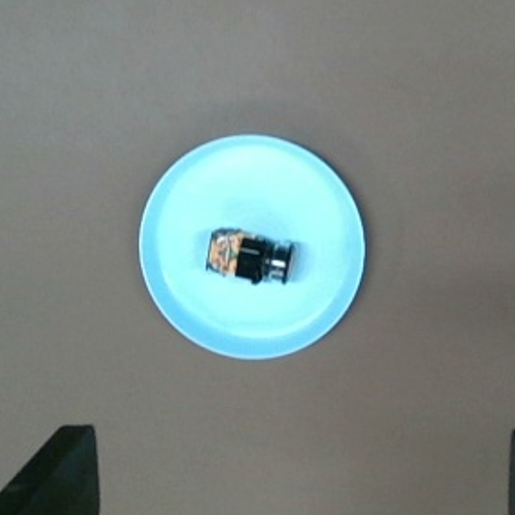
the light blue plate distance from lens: 58.3 centimetres
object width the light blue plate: 18.6 centimetres
